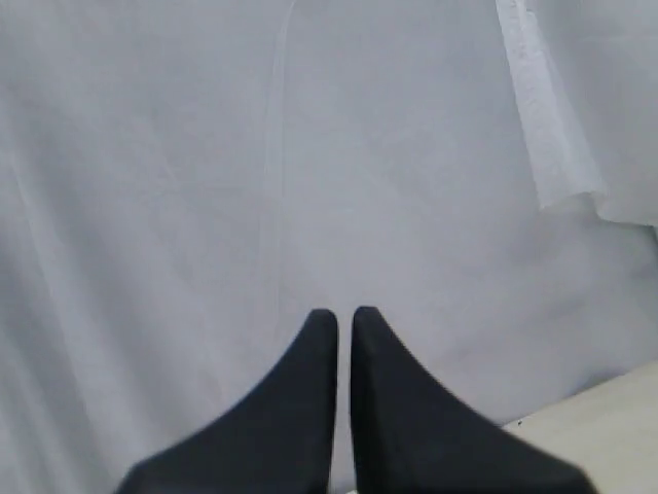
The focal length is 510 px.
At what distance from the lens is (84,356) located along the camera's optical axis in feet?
2.206

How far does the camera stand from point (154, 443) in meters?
0.700

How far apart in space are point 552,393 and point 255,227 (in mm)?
470

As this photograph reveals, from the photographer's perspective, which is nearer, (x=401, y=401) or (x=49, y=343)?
(x=401, y=401)

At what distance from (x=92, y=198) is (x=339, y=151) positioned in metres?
0.337

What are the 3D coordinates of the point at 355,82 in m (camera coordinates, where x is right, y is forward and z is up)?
(0.036, 0.673, 0.190)

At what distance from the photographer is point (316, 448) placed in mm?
61

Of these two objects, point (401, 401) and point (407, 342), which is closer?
point (401, 401)

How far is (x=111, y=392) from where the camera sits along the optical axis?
0.683 metres

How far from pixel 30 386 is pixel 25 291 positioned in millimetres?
119

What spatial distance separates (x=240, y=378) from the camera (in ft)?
2.326

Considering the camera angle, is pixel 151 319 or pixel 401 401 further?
pixel 151 319

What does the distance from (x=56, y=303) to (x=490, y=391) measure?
0.597 meters

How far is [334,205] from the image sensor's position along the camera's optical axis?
0.686m

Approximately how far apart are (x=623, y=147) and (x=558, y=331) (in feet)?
0.853

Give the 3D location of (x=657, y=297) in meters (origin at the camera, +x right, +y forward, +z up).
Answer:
(0.445, 0.690, -0.096)

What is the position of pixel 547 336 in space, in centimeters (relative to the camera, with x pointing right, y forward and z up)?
(30.2, 70.2, -15.1)

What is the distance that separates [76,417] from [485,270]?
579 millimetres

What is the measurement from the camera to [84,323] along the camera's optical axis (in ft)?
2.206

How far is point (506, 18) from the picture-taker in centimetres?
64.3

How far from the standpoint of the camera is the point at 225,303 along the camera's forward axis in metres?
0.699
